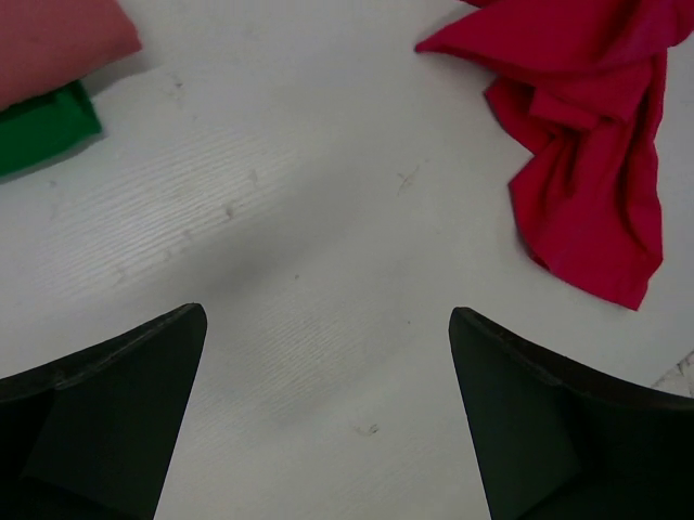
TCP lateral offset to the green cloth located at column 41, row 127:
15.9 centimetres to the left
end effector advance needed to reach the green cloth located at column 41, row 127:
12.0 centimetres
